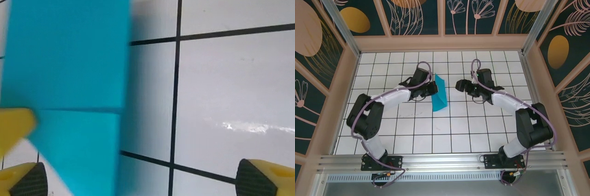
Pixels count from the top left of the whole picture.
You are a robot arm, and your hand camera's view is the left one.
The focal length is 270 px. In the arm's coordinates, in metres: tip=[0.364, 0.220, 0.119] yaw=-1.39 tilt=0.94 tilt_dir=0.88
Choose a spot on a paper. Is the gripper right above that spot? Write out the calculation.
Paper: pixel (67, 59)
Going straight down, the gripper lands at: (253, 152)
Gap right in the image ≈ -0.107 m
Gap up in the image ≈ 0.069 m
Image right, in the arm's axes = (cos(yaw), sin(yaw)) = (cos(-1.39), sin(-1.39)) = (0.180, -0.984)
Image up, in the arm's axes = (-sin(yaw), cos(yaw)) = (0.984, 0.180)
Move = gap right * image right + gap up * image up = -0.107 * (0.180, -0.984) + 0.069 * (0.984, 0.180) = (0.049, 0.118) m
Target = tip + move = (0.364, 0.220) + (0.049, 0.118) = (0.413, 0.338) m
Distance to move = sqrt(0.049^2 + 0.118^2) = 0.128 m
Lined up (within 0.02 m)? 0.128 >= 0.02, so no
